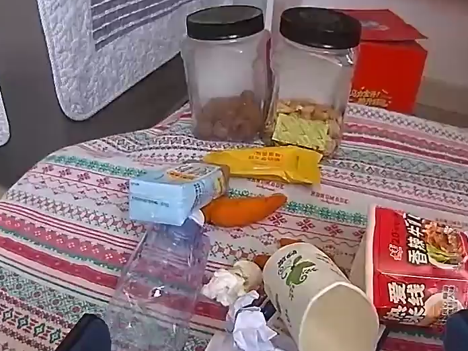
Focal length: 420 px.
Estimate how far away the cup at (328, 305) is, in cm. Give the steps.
Real span ≈ 4.8 cm
Edges: (287, 327), (359, 289)
Span in pixels = √((359 - 287)² + (327 - 289)²) = 81 px
Distance = focal length × real span / span in pixels = 420 × 4.8 / 81 = 24.9 cm
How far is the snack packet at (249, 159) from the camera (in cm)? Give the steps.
Real span ≈ 13.0 cm
Edges: (205, 155), (318, 167)
Span in pixels = √((318 - 205)² + (167 - 155)²) = 114 px
Distance = focal length × real span / span in pixels = 420 × 13.0 / 114 = 47.9 cm
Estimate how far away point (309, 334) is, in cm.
23.4
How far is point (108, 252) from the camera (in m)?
0.362
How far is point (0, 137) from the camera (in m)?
0.654
